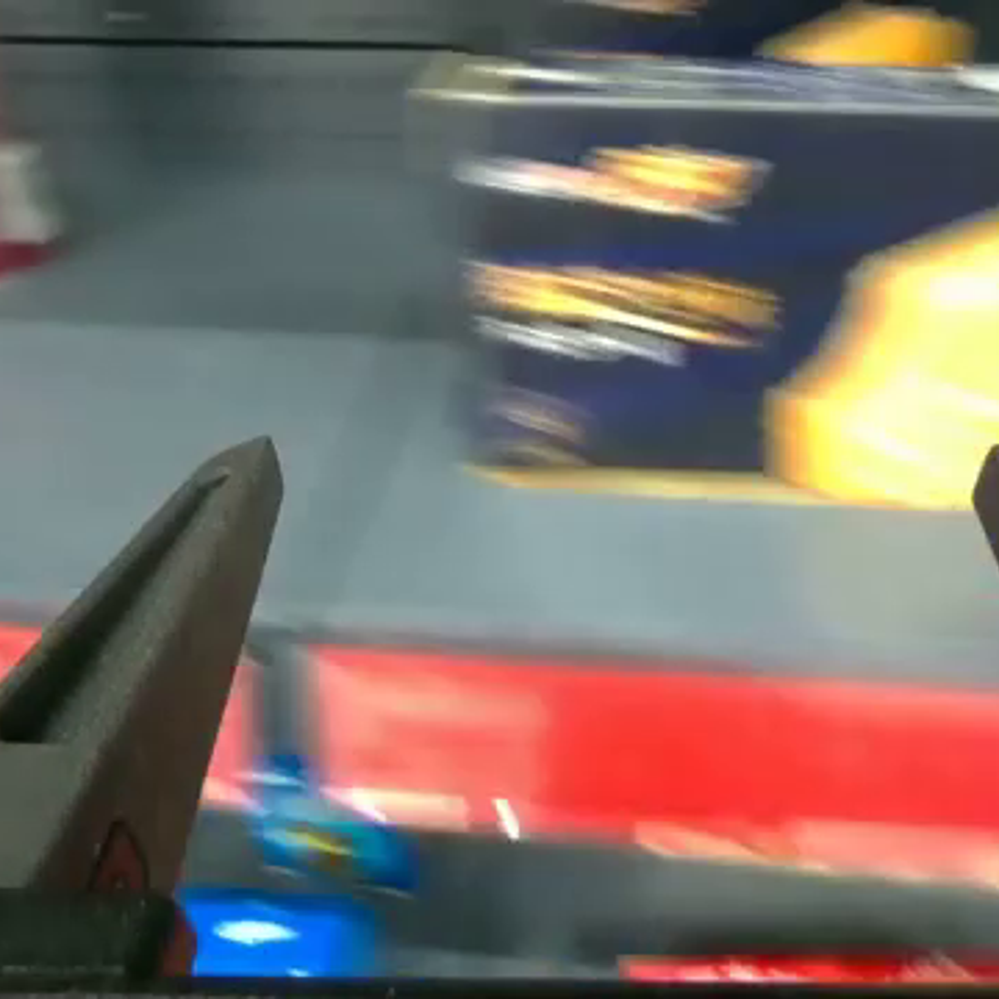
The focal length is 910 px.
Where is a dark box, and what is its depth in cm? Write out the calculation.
Pixel: (831, 276)
Endpoints: (848, 496), (856, 69)
Size in pixels = sqrt((856 - 848)**2 + (496 - 69)**2) = 427 px
Physical size ~ 10.5 cm
Depth = focal length * physical size / size in pixels = 910 * 10.5 / 427 = 22.4 cm
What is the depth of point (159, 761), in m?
0.09
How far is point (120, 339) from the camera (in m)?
0.32
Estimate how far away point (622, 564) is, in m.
0.23
